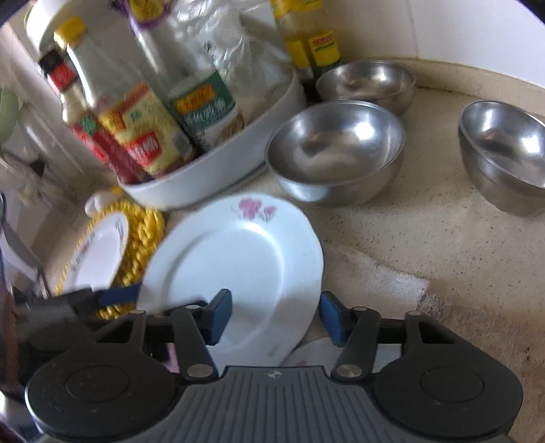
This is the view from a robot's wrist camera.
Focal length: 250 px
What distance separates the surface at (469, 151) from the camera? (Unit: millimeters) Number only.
135
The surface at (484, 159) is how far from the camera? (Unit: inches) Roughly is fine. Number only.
5
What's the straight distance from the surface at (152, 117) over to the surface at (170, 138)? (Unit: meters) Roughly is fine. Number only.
0.03
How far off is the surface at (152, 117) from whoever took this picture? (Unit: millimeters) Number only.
201
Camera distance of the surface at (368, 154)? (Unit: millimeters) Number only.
196
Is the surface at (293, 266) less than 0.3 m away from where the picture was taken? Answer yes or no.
yes
